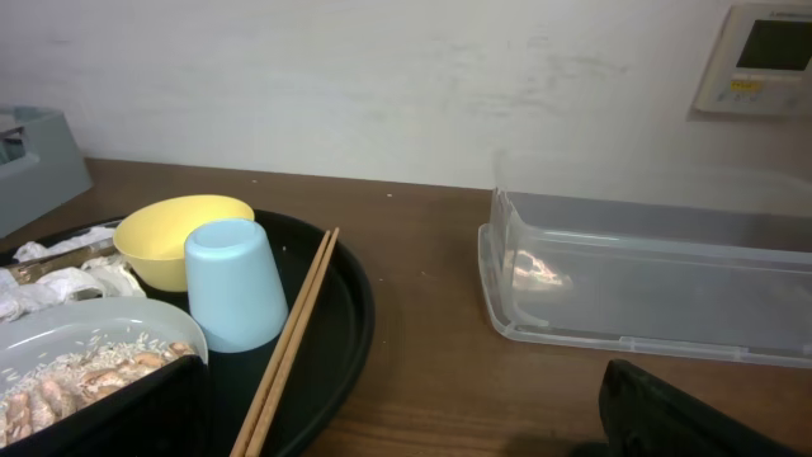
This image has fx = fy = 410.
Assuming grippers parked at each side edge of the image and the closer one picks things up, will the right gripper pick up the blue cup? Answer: no
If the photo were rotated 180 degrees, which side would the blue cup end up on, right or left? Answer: right
